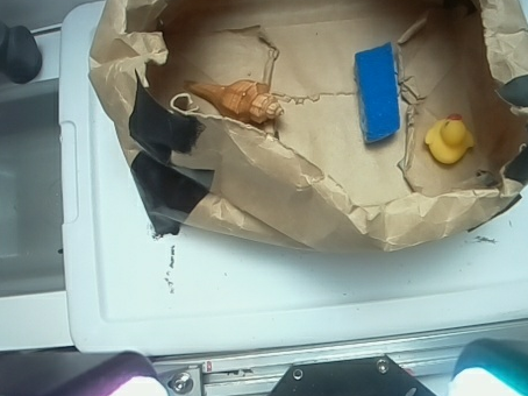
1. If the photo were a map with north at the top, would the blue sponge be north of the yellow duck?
Yes
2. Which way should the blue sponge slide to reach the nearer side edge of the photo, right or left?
Right
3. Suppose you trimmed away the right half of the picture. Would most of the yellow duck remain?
No
